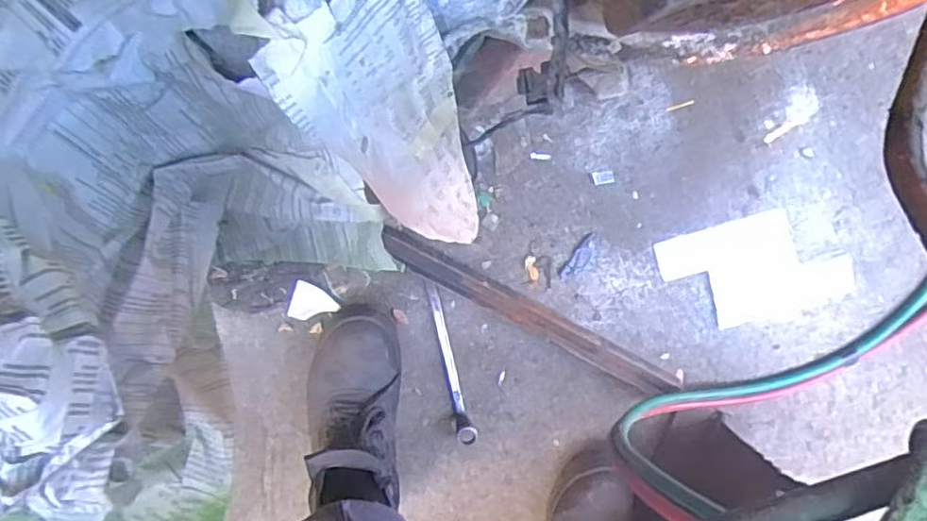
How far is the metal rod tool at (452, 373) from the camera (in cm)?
87.1
